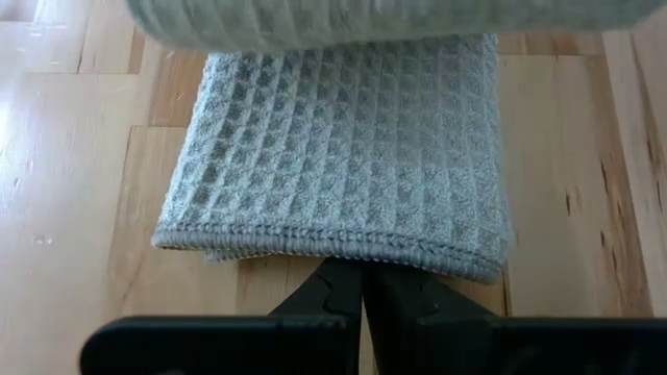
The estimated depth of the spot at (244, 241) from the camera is 8.3 centimetres.
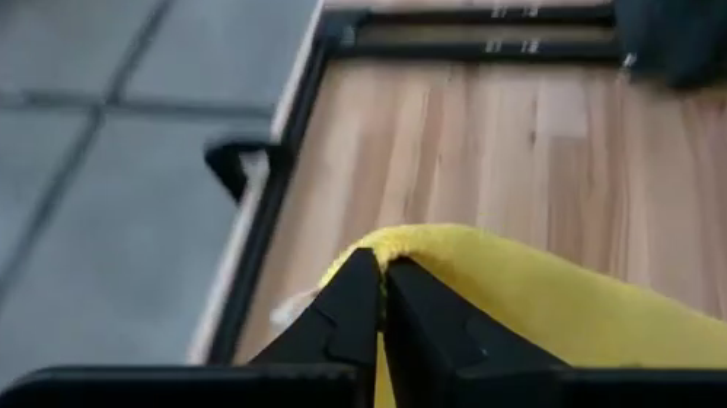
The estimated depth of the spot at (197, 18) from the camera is 203.0 centimetres.
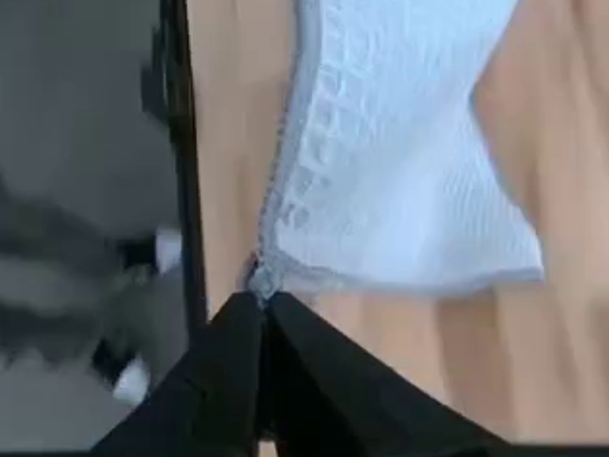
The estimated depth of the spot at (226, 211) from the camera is 54.6 centimetres.
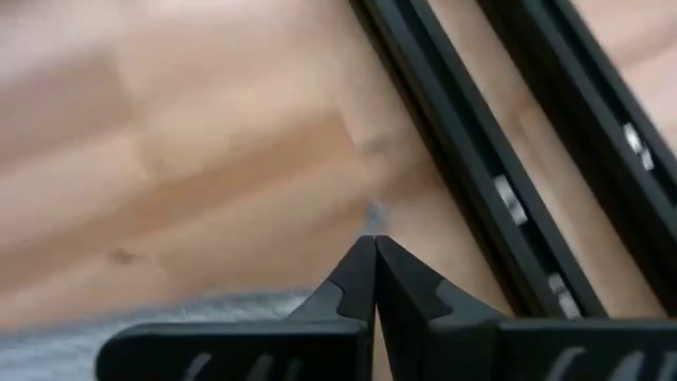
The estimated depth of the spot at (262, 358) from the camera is 3.6 centimetres.
